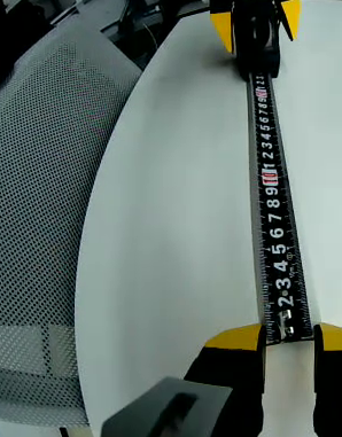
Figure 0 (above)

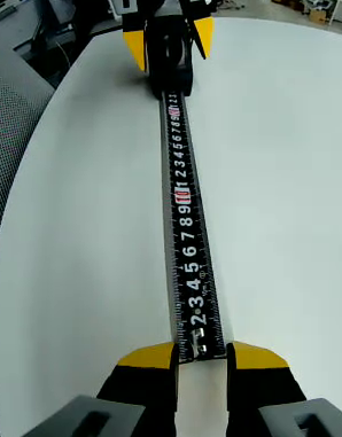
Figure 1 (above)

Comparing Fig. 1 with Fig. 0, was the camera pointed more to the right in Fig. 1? yes
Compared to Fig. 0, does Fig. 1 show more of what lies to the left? no
